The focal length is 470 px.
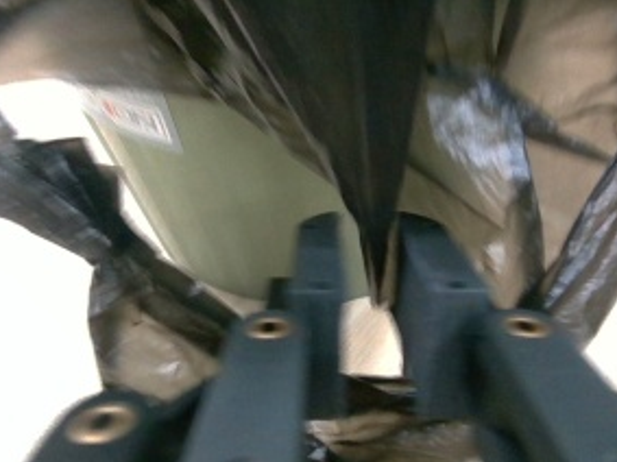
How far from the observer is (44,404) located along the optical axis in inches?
6.59

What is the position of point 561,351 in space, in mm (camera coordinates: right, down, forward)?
(34, 16, 62)

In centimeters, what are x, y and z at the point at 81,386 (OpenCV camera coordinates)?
(-8.0, 5.5, 17.1)

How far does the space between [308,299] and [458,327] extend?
0.080 ft

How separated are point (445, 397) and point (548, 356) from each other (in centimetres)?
2.1

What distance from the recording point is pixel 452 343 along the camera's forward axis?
74 millimetres

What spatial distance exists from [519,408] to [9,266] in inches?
8.49

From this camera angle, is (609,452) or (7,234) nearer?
(609,452)

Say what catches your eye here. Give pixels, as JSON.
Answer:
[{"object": "bin", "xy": [230, 205]}]

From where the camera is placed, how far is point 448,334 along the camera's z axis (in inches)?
2.89

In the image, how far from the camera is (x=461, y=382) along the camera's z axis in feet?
0.249

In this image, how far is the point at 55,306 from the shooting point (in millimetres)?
194

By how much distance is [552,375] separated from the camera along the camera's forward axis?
5.7cm

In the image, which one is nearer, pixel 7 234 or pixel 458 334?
pixel 458 334

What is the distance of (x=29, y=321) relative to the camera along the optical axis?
0.189 m

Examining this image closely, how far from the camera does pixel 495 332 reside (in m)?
0.066

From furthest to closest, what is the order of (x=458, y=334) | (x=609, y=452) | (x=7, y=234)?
(x=7, y=234) → (x=458, y=334) → (x=609, y=452)

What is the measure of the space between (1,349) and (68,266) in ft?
0.131
